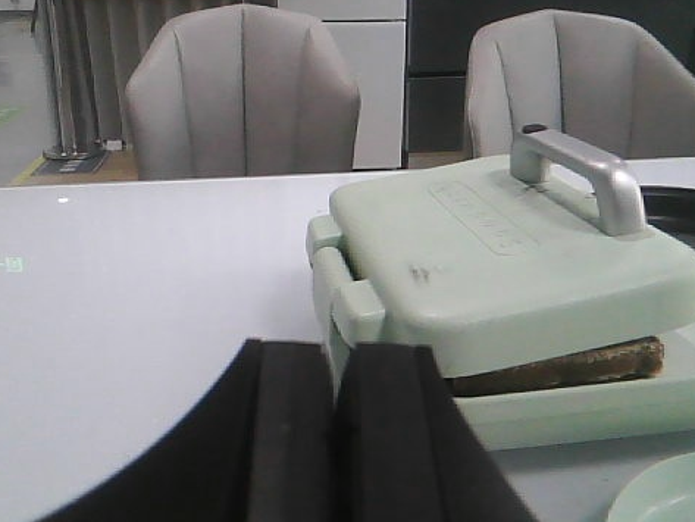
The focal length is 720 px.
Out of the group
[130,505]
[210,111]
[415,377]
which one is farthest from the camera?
[210,111]

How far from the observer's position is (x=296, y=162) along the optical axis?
1605 millimetres

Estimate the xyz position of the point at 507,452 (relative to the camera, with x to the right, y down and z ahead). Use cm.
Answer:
(9.1, 10.8, 41.7)

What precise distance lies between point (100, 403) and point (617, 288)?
1.050 feet

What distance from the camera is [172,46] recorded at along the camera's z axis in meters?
1.522

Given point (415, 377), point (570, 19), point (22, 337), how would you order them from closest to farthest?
point (415, 377), point (22, 337), point (570, 19)

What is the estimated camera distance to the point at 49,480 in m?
0.401

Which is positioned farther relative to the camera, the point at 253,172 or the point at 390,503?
the point at 253,172

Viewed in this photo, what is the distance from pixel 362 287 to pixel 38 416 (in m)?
0.220

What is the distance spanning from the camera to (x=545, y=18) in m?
1.434

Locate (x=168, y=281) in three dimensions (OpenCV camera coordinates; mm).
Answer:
(-159, 18, 638)

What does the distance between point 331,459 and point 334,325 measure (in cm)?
35.4

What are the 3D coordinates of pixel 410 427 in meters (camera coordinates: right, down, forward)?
(0.008, 0.021, 0.091)

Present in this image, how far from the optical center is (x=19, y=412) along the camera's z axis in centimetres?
45.8

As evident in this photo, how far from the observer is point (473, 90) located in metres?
1.329

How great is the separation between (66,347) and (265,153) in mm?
1131

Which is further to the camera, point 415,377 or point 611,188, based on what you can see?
point 611,188

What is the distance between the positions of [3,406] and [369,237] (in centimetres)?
25.7

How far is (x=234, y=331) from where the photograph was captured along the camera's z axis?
0.554m

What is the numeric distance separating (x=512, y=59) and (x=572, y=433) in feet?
3.698

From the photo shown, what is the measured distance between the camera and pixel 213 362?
0.513 meters

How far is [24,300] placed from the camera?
23.87 inches
